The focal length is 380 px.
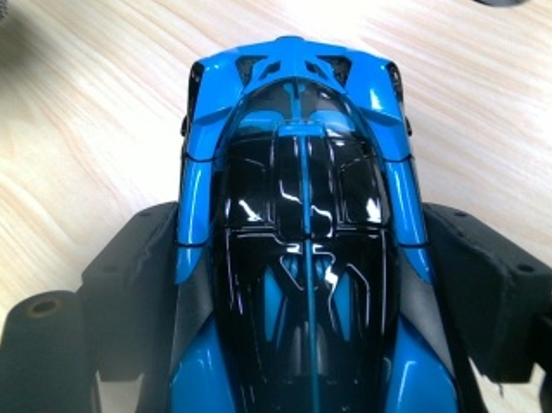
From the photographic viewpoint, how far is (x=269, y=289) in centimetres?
7.1

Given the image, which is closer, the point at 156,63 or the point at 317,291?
the point at 317,291

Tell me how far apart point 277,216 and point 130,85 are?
0.183 metres

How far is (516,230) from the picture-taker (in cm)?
17.2

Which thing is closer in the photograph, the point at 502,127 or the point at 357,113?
the point at 357,113

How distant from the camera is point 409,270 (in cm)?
7.7

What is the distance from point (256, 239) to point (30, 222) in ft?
0.535

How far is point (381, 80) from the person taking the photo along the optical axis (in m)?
0.095

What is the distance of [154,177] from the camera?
19.1 centimetres

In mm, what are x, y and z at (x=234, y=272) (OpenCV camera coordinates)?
(-8, 13, 72)

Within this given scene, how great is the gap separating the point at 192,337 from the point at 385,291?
3.8 cm

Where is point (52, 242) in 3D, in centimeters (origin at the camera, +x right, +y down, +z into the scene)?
(-10.8, 1.8, 17.8)

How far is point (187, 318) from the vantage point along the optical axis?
0.071 m

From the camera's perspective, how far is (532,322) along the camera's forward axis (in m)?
0.065

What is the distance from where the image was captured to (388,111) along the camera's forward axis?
90 millimetres

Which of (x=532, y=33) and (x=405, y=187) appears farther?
(x=532, y=33)

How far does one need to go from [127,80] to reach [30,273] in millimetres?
120

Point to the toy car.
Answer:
(303, 215)
